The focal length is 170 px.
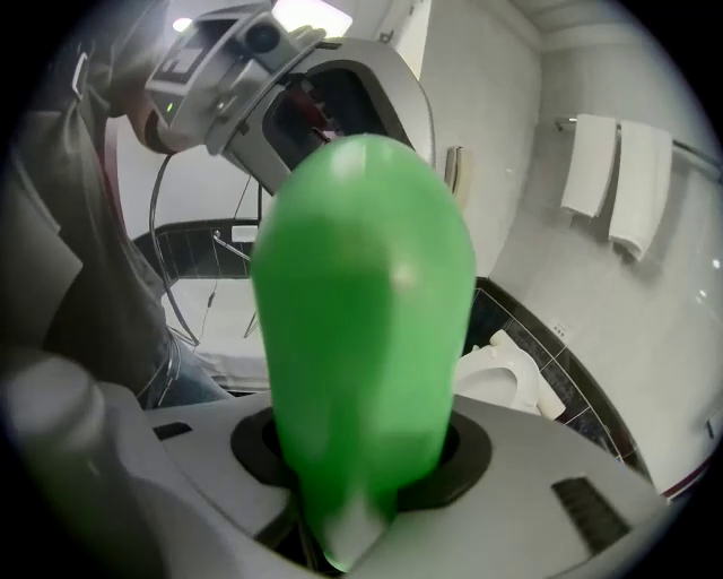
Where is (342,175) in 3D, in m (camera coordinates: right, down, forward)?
(-0.006, -0.036, 0.046)

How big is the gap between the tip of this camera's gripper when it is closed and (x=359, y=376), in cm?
6.7

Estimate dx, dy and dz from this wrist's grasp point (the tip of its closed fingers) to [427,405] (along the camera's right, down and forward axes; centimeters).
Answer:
(3.0, -1.3, -5.4)

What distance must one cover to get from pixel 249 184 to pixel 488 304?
1574 mm

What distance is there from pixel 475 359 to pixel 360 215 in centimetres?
68.3

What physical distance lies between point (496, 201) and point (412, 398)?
2.581ft

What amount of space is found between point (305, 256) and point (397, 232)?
1.06 inches

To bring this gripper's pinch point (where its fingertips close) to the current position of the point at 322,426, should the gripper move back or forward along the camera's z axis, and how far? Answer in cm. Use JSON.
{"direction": "back", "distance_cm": 5.8}

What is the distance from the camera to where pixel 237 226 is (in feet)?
3.327

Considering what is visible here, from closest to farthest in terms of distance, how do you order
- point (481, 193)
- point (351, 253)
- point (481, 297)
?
point (351, 253)
point (481, 193)
point (481, 297)

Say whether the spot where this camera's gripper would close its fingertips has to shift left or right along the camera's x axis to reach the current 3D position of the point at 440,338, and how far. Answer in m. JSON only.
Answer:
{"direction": "right", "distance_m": 0.032}

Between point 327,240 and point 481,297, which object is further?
point 481,297

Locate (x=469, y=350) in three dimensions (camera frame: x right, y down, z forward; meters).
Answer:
(0.581, 0.307, 0.820)

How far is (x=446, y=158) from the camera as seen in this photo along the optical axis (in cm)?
40.7

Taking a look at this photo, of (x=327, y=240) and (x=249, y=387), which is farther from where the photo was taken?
(x=249, y=387)

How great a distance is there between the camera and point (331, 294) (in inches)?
1.79

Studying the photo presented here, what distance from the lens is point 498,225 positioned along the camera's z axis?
57.7 centimetres

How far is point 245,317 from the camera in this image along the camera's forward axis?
42.55 inches

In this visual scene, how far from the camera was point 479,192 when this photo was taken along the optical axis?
0.485 metres

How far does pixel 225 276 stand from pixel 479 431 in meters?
1.686

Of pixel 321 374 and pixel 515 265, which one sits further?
pixel 515 265

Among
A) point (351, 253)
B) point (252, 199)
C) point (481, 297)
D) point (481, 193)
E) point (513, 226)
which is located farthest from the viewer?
point (252, 199)

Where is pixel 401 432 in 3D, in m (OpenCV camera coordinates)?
(0.014, 0.049, 0.050)

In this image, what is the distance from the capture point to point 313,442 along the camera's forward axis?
4.9 centimetres

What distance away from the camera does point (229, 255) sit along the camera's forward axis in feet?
3.660

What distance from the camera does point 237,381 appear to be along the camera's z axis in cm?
84.0

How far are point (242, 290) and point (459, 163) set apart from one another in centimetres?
155.6
